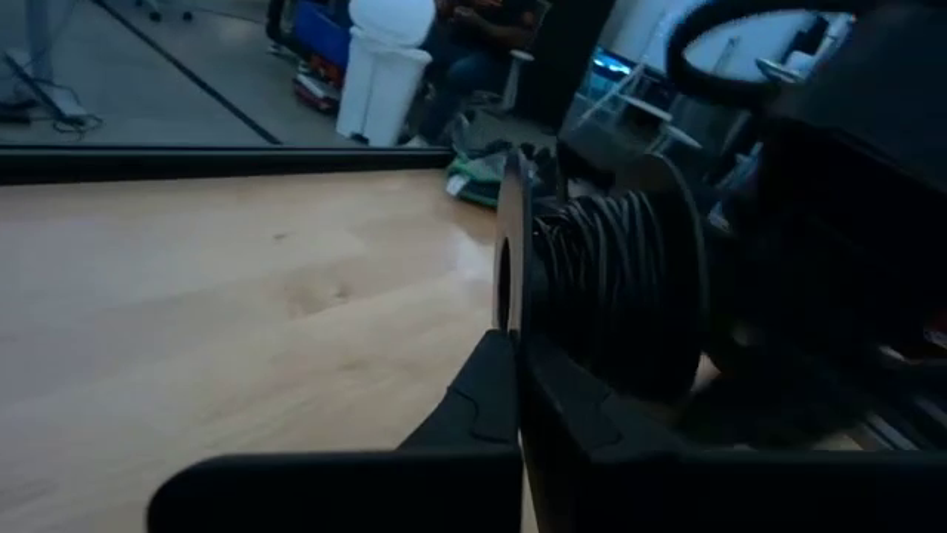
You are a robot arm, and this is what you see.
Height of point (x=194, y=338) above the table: 0.0 inches
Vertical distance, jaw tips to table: 4.8 inches
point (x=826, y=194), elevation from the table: 6.9 inches
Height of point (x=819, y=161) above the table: 7.1 inches
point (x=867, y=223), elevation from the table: 6.8 inches
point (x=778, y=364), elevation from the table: 5.2 inches
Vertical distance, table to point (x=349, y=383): 0.0 inches
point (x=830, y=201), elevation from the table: 6.8 inches
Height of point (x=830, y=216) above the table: 6.7 inches
